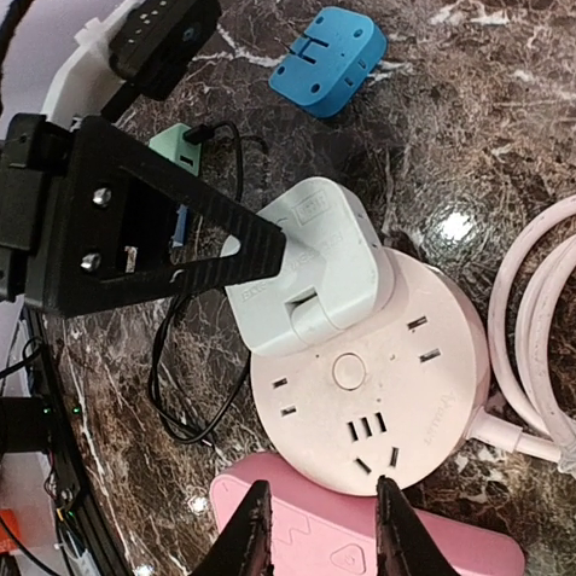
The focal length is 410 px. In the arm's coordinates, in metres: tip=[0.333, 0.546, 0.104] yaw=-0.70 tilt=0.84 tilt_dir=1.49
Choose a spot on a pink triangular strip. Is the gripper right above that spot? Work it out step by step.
Pink triangular strip: pixel (345, 540)
Where the gripper would land: (408, 456)
Gap right in the picture ~ -0.019 m
Gap up in the picture ~ -0.033 m
Picture right, in the arm's axes = (cos(yaw), sin(yaw)) = (cos(-0.70), sin(-0.70)) = (0.765, -0.644)
Picture up, in the arm's axes = (-sin(yaw), cos(yaw)) = (0.644, 0.765)
Move = gap right * picture right + gap up * picture up = -0.019 * (0.765, -0.644) + (-0.033) * (0.644, 0.765) = (-0.036, -0.013) m
New position = tip + move = (0.333, 0.546) + (-0.036, -0.013) = (0.297, 0.533) m
Length of the move = sqrt((-0.036)**2 + (-0.013)**2) = 0.038 m
Lined up (within 0.02 m)? 0.038 >= 0.02, so no
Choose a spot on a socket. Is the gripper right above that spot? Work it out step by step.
Socket: pixel (370, 383)
Where the gripper would land: (408, 456)
Gap right in the picture ~ -0.015 m
Gap up in the picture ~ 0.027 m
Picture right, in the arm's axes = (cos(yaw), sin(yaw)) = (cos(-0.70), sin(-0.70)) = (0.765, -0.644)
Picture up, in the arm's axes = (-sin(yaw), cos(yaw)) = (0.644, 0.765)
Move = gap right * picture right + gap up * picture up = -0.015 * (0.765, -0.644) + 0.027 * (0.644, 0.765) = (0.006, 0.030) m
New position = tip + move = (0.333, 0.546) + (0.006, 0.030) = (0.339, 0.576) m
Length of the move = sqrt(0.006**2 + 0.030**2) = 0.031 m
Lined up (within 0.02 m)? 0.031 >= 0.02, so no
